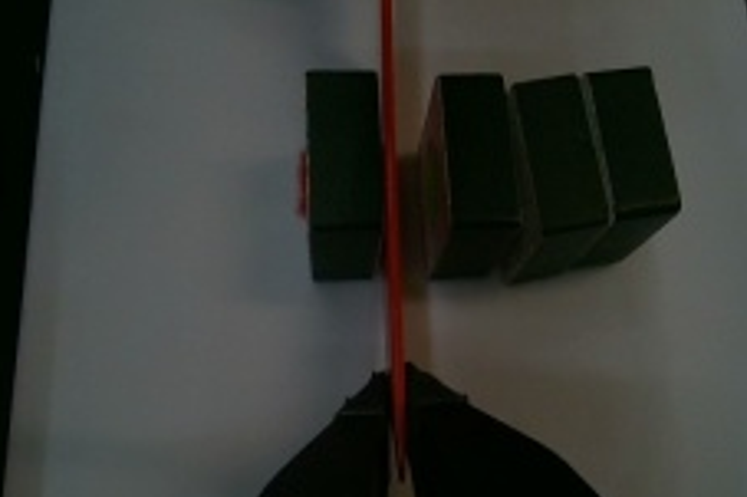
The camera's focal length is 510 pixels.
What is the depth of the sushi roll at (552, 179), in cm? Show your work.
Actual size ≈ 2.3 cm
Opposite edges: (521, 178), (606, 181)
Size in the image = √((606 − 521)² + (181 − 178)²) = 85 px
Distance from the camera = focal length × actual size / size in the image = 510 × 2.3 / 85 = 13.8 cm
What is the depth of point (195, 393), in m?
0.15
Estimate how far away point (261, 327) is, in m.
0.16
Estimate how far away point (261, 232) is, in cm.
16.4
